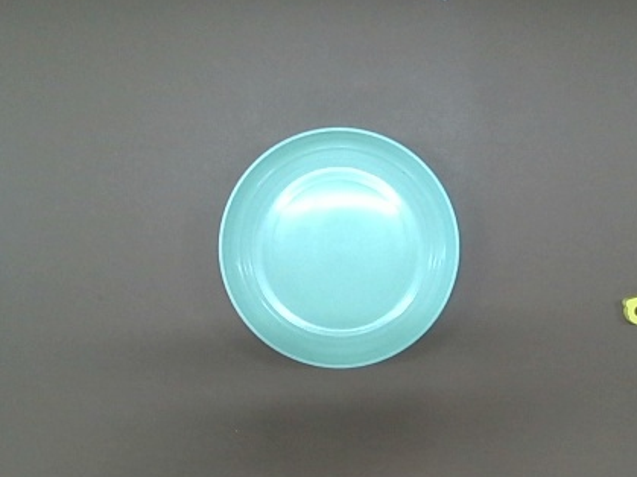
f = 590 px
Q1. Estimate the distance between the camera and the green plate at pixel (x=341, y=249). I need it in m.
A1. 0.505 metres

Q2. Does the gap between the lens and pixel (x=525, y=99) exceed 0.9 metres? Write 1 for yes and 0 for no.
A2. 0

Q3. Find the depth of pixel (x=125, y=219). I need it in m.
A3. 0.519 metres

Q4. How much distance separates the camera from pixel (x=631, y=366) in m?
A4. 0.499 metres

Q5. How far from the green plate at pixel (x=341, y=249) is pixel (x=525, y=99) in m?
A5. 0.203 metres

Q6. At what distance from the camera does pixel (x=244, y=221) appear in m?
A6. 0.498 metres

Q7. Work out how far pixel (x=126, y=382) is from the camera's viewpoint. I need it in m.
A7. 0.519 metres

